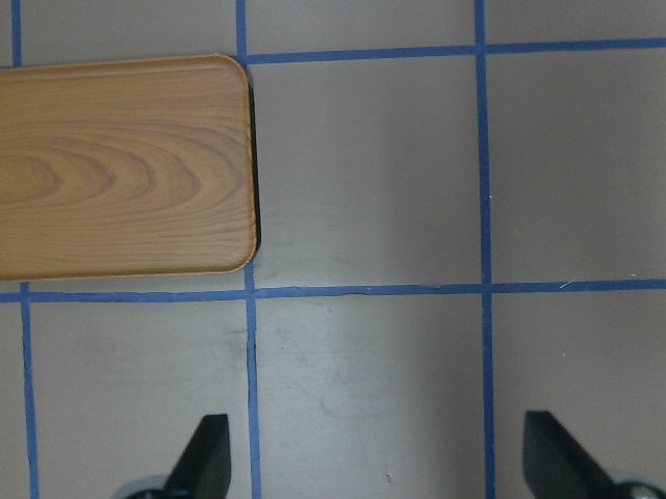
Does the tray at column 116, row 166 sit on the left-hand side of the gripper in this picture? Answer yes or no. yes
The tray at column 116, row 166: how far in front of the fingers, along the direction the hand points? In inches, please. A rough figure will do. The gripper's remaining advance to be level with the tray at column 116, row 166 is 14 in.
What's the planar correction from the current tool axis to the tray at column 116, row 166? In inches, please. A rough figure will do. To line the gripper up with the tray at column 116, row 166 in its own frame, it should move 9 in left and 4 in up.
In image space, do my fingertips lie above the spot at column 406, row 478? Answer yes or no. Yes.
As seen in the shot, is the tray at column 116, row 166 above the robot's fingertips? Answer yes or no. Yes.
